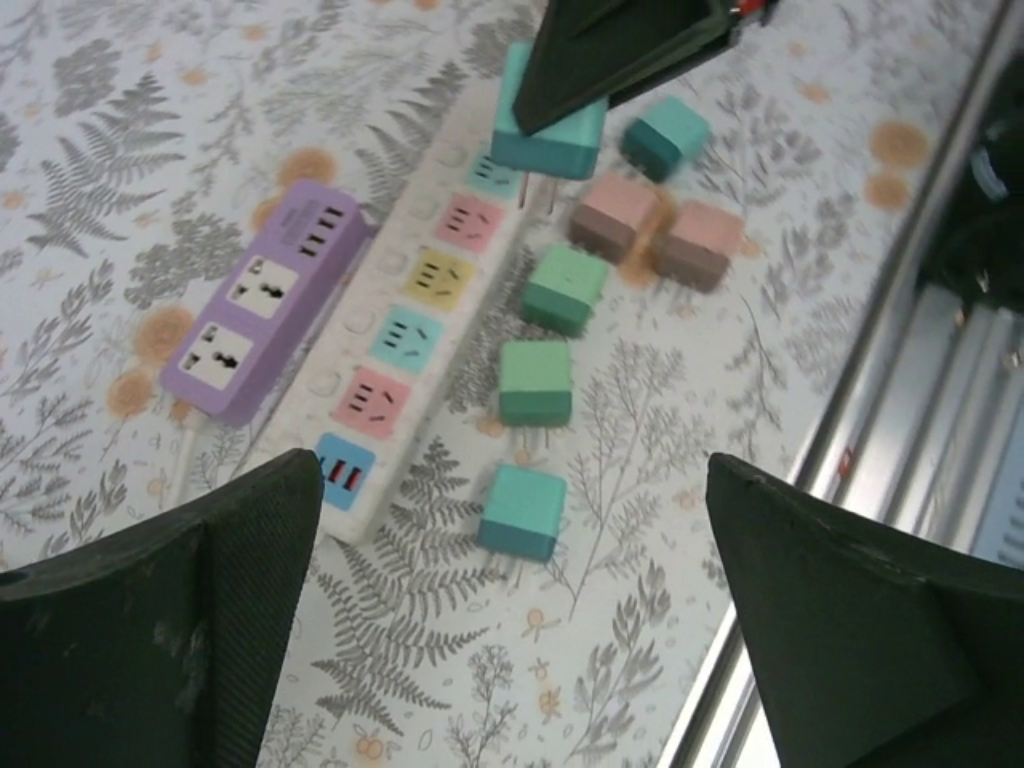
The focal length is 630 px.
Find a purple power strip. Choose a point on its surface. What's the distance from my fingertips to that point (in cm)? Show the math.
Where the fingertips would meet: pixel (511, 464), depth ≈ 14.9 cm
Purple power strip: pixel (229, 360), depth ≈ 36.3 cm
Ahead = object depth − fingertip depth = 36.3 − 14.9 = 21.4 cm
Right of the fingertips ≈ -16.2 cm
Down from the fingertips ≈ -3.3 cm
Total distance = √(ahead² + right² + down²) = √(21.4² + (-16.2)² + (-3.3)²) = 27.0 cm
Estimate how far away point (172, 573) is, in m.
0.083
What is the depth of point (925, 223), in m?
0.407
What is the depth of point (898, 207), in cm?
41.1
